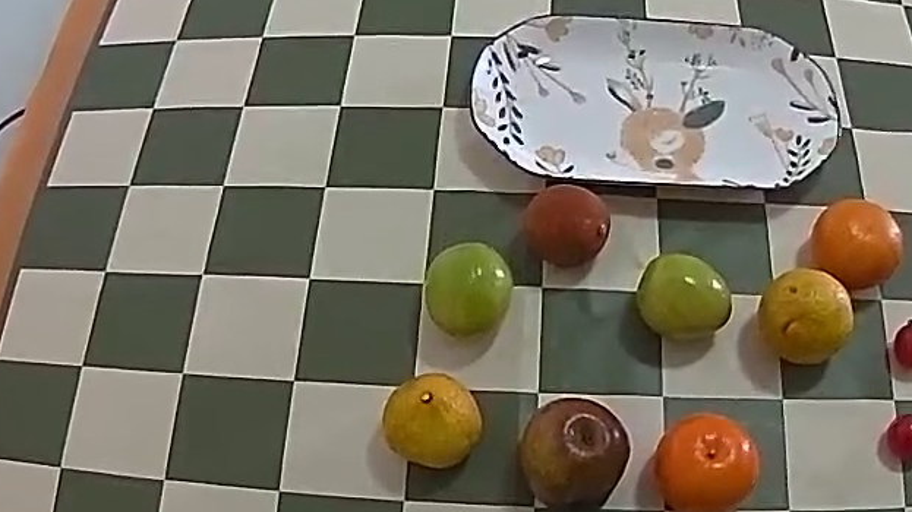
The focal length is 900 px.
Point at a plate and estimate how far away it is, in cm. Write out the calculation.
Location: (586, 98)
Edges: (472, 91), (839, 114)
Span in the image = √((839 - 472)² + (114 - 91)²) = 368 px
Real span ≈ 28.0 cm
Distance from the camera = focal length × real span / span in the image = 900 × 28.0 / 368 = 68.5 cm
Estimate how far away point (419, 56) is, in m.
0.701
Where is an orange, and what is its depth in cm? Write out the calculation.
Location: (707, 461)
Edges: (655, 476), (757, 451)
Span in the image = √((757 - 655)² + (476 - 451)²) = 105 px
Real span ≈ 6.3 cm
Distance from the camera = focal length × real span / span in the image = 900 × 6.3 / 105 = 54.0 cm
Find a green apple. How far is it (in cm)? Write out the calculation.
Location: (682, 296)
Edges: (636, 295), (729, 295)
Span in the image = 729 - 636 = 93 px
Real span ≈ 6.0 cm
Distance from the camera = focal length × real span / span in the image = 900 × 6.0 / 93 = 58.1 cm
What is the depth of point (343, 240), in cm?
62.4
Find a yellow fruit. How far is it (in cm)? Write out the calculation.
Location: (431, 422)
Edges: (398, 387), (466, 455)
Span in the image = √((466 - 398)² + (455 - 387)²) = 96 px
Real span ≈ 5.7 cm
Distance from the camera = focal length × real span / span in the image = 900 × 5.7 / 96 = 53.4 cm
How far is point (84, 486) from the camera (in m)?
0.539
